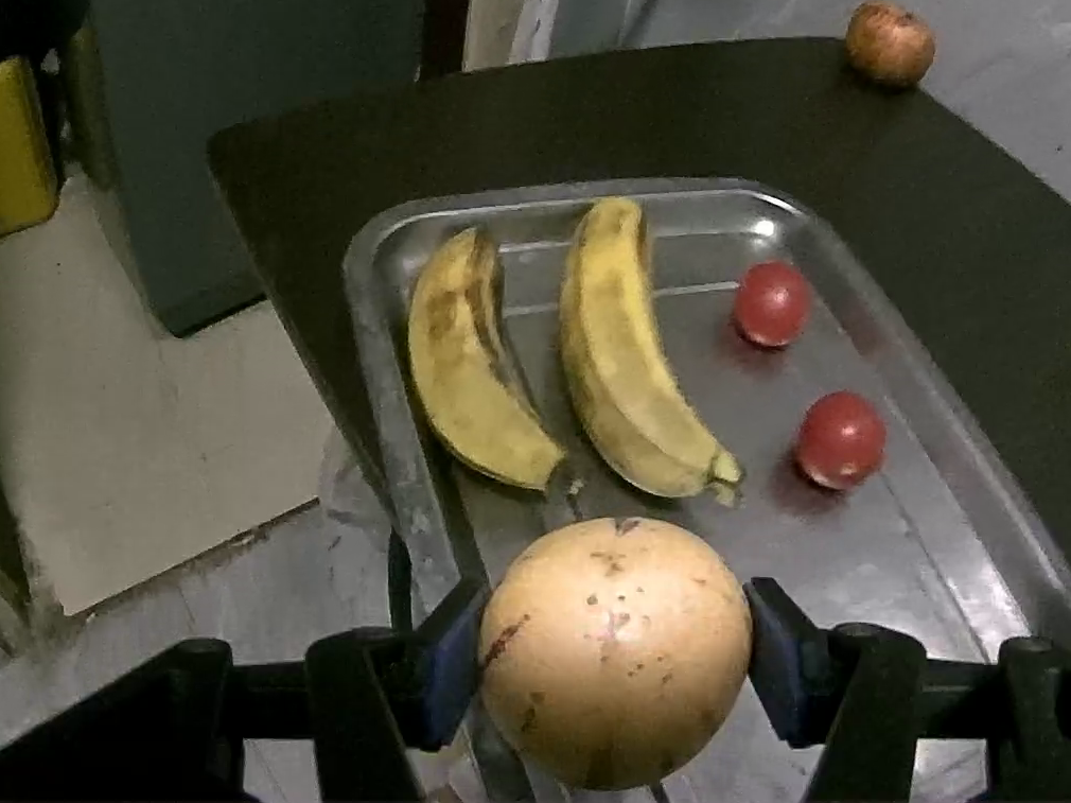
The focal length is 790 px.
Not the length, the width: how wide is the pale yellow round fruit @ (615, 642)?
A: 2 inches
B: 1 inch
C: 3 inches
A
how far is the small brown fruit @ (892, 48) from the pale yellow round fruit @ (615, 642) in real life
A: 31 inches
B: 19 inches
B
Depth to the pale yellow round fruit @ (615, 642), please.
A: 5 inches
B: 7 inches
A
